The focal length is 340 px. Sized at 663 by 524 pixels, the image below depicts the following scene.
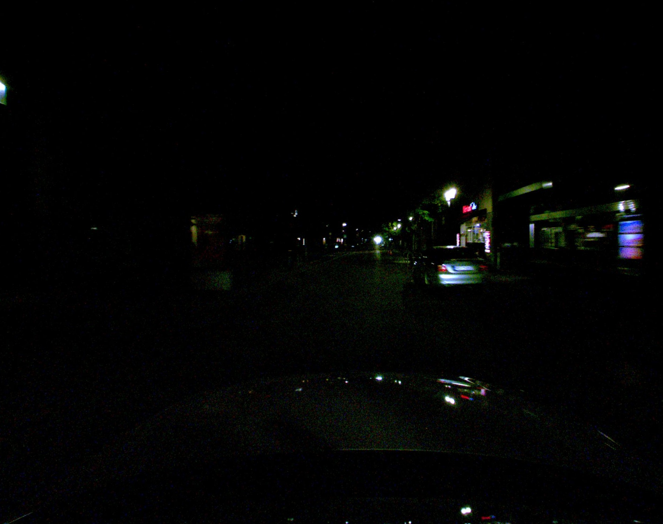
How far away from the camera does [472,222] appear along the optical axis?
23.2 m

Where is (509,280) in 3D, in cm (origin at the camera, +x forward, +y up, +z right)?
(1247, -69, 684)

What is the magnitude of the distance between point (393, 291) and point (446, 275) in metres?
1.75

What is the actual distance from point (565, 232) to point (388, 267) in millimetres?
10047

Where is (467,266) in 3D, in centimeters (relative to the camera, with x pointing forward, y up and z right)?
(960, -15, 401)

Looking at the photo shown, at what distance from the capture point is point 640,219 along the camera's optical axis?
8.31 m

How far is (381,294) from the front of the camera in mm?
10027

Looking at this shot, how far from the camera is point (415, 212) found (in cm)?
2254

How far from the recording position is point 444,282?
9.81 meters

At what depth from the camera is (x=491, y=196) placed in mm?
19050

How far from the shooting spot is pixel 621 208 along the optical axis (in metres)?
9.18

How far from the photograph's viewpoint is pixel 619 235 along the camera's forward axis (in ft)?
30.0

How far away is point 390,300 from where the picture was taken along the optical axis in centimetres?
897

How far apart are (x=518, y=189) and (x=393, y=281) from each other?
7.74 meters

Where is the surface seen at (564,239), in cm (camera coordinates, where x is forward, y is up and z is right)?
(1213, 82, 884)

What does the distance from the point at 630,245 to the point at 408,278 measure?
301 inches
